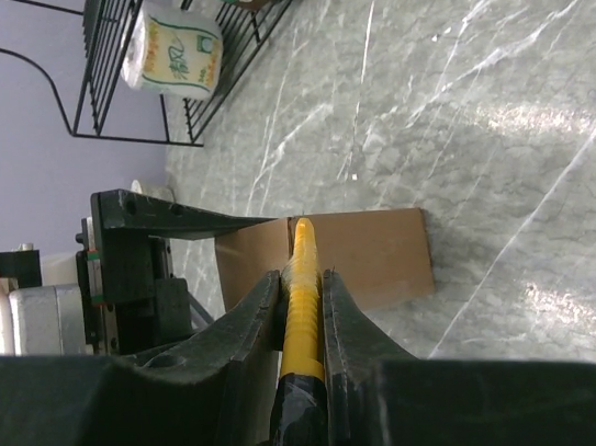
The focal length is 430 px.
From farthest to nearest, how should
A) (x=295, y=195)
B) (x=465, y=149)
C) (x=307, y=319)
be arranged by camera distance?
(x=295, y=195), (x=465, y=149), (x=307, y=319)

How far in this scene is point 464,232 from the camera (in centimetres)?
27.2

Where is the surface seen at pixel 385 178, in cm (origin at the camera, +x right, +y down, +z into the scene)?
(6.8, -3.4, 32.9)

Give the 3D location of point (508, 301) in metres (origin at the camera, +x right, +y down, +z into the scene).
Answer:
(0.125, 0.047, 0.249)

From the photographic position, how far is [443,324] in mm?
288

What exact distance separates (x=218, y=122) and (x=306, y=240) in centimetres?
44.6

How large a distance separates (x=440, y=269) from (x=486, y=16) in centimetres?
16.0

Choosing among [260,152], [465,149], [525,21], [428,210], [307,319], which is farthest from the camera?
[260,152]

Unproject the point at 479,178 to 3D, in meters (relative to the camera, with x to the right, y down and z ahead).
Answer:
(0.112, -0.028, 0.263)

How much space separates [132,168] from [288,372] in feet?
2.487

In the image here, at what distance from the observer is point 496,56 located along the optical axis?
0.821 ft

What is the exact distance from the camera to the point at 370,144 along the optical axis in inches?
13.48

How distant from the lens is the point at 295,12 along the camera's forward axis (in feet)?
1.391

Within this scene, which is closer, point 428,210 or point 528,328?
point 528,328

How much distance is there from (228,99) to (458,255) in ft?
1.256

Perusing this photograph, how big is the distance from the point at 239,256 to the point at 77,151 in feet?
1.865

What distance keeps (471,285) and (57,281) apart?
230 millimetres

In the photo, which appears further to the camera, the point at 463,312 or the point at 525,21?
the point at 463,312

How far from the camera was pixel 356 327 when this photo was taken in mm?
93

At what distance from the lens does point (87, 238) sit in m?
0.238

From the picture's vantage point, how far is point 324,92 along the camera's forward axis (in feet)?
1.282

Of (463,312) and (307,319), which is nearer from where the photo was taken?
(307,319)

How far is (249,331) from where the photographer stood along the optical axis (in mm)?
91
